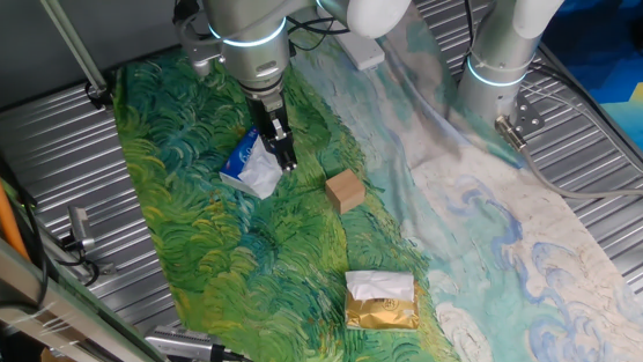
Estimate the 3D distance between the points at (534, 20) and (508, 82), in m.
0.166
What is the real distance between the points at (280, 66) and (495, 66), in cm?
48.2
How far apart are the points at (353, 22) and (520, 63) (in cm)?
51.4
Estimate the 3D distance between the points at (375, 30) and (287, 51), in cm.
15.8
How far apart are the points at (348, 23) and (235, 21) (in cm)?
13.7
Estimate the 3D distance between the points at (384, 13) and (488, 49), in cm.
44.5
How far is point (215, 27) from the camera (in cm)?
66.8
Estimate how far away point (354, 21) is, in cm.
62.8
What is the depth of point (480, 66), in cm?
106.3
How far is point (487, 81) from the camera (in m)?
1.080
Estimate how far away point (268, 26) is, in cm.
67.1
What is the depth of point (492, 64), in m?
1.038
